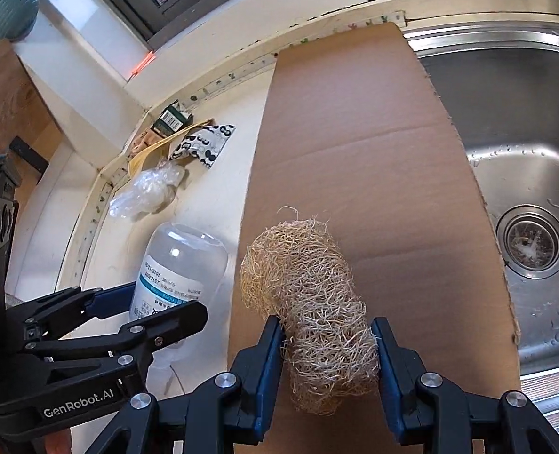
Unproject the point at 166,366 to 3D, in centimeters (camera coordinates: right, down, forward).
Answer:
(-9.3, 10.6, 20.1)

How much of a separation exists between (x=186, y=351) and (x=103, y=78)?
46.6 centimetres

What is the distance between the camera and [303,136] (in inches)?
9.57

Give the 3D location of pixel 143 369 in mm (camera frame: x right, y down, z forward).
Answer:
(-60, 57, 104)

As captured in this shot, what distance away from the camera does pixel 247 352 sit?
9.5 centimetres

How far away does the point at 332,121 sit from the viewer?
237 millimetres

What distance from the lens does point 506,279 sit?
0.118 m

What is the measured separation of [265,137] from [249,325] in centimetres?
17.2

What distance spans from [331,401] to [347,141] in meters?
0.182

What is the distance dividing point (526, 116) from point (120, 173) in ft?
2.057

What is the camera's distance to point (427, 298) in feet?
0.443

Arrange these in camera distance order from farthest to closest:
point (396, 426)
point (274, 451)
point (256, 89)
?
point (256, 89)
point (274, 451)
point (396, 426)

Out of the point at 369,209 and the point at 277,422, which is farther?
the point at 369,209

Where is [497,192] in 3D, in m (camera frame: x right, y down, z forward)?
(0.310, -0.059, 0.338)

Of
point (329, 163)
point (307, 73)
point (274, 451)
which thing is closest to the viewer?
point (274, 451)

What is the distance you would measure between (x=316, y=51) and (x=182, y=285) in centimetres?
31.9

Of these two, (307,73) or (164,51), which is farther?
(164,51)

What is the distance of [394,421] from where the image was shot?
6.4cm

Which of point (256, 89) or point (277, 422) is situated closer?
point (277, 422)

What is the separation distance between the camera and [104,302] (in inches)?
6.53

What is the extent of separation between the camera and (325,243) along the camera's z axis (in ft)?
0.421

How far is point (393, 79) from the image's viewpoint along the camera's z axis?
9.19 inches

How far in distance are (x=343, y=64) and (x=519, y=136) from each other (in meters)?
0.288
